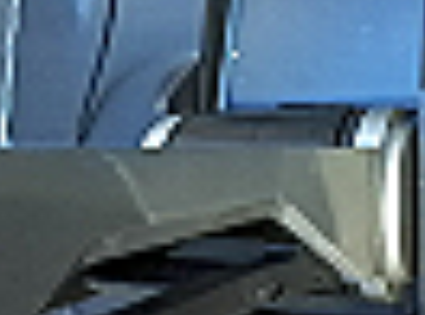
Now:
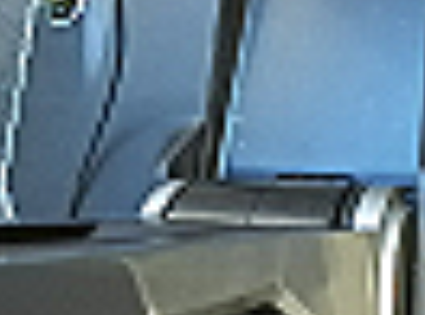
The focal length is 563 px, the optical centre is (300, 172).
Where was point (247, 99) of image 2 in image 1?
[243, 34]
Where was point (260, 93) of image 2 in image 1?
[256, 25]
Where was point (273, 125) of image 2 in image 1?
[271, 56]
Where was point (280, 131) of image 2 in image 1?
[278, 62]
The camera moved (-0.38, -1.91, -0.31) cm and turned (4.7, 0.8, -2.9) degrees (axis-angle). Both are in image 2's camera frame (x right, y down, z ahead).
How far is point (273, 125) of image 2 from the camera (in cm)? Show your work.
Match in image 1: (271, 56)
Lens distortion: small
Corrected for the turn = (271, 56) rotated by (-4.7, -0.8, 2.9) degrees = (268, 102)
Disparity in y = 102 - 125 = -23 px
Pixels from centre = 102 - 172 = -70 px
Depth = (focal length * move down - pixels from centre * move ahead) / disparity = (563 * (-1.91) - (-70) * (-0.31)) / (-23) = (-1075.33 - 21.7) / (-23) = -1097.03 / (-23) = 47.7 cm
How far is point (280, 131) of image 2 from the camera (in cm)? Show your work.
Match in image 1: (278, 62)
Lens distortion: small
Corrected for the turn = (278, 62) rotated by (-4.7, -0.8, 2.9) degrees = (275, 108)
Disparity in y = 108 - 131 = -23 px
Pixels from centre = 108 - 172 = -64 px
Depth = (focal length * move down - pixels from centre * move ahead) / disparity = (563 * (-1.91) - (-64) * (-0.31)) / (-23) = (-1075.33 - 19.84) / (-23) = -1095.17 / (-23) = 47.6 cm
